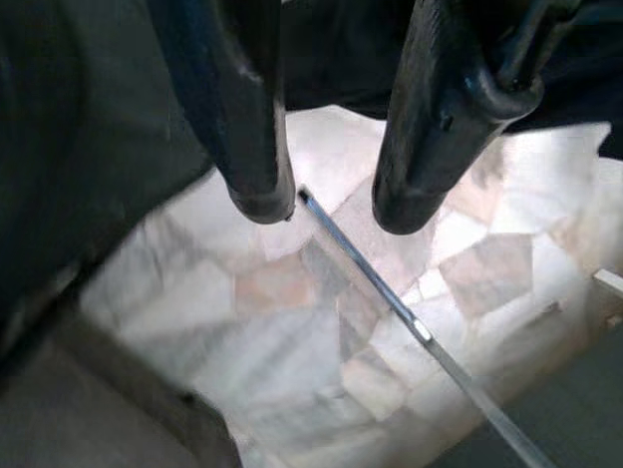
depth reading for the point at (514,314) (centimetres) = 110.2
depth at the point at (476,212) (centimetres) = 94.8
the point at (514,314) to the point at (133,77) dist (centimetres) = 112.0
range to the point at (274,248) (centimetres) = 83.1
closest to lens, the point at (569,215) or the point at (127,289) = point at (127,289)
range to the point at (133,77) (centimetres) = 31.6
